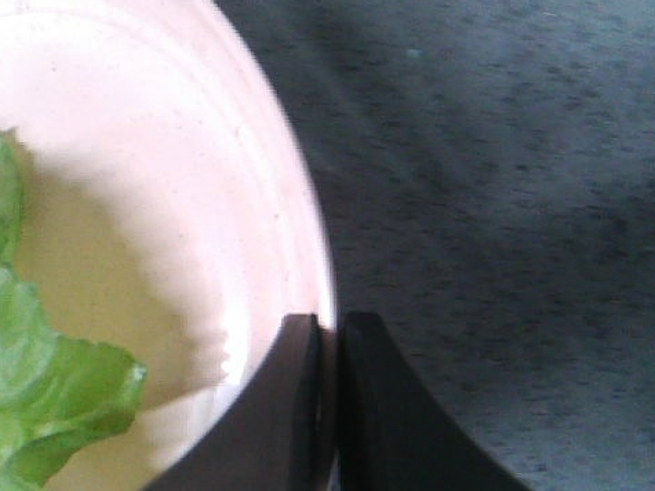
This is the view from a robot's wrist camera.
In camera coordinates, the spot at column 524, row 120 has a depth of 22.7 centimeters.
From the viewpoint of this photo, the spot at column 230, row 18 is 26.5 centimeters away.
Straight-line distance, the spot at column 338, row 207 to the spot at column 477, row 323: 6.1 centimeters.
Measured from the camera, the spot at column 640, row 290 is 20.8 centimeters away.
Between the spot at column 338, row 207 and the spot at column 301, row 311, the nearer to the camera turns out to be the spot at column 301, row 311.
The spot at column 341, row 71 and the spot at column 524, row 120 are 6.9 centimeters apart.
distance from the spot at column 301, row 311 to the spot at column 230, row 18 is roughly 16.2 centimeters
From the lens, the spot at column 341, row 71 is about 24.9 centimeters away.
